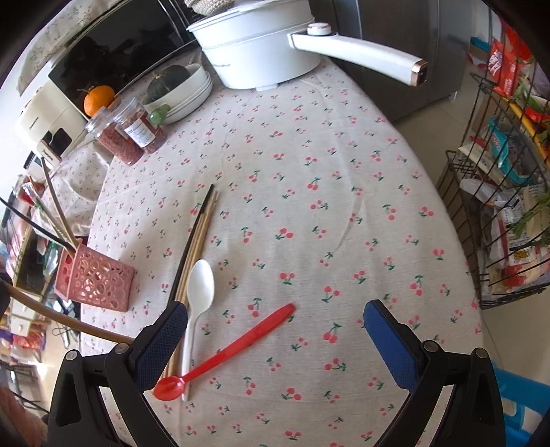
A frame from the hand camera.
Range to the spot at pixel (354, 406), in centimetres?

About 13.0 centimetres

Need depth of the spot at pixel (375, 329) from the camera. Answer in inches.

About 3.6 inches

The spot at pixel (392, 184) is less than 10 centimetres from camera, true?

No

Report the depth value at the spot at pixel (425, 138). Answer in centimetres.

About 52.8 centimetres

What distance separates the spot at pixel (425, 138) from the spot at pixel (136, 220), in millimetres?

About 838 millimetres

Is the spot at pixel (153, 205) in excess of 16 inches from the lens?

No

